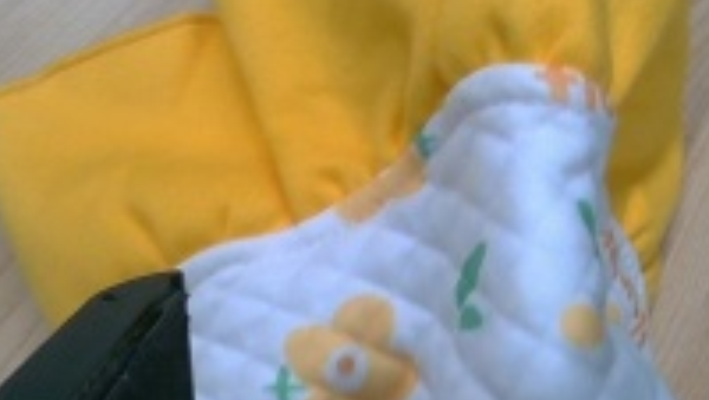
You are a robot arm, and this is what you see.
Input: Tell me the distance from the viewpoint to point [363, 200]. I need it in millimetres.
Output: Its depth is about 159 mm.
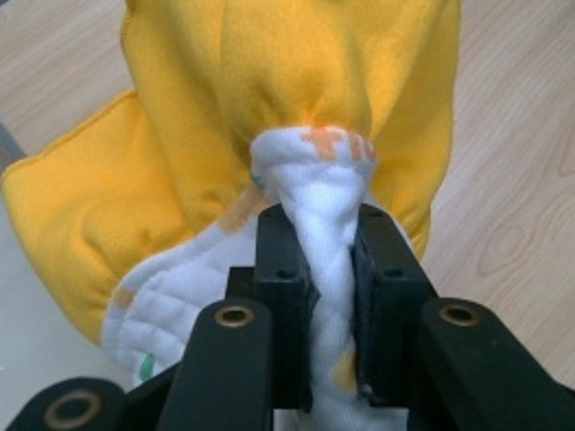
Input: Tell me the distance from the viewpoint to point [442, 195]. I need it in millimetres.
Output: Its depth is about 330 mm.
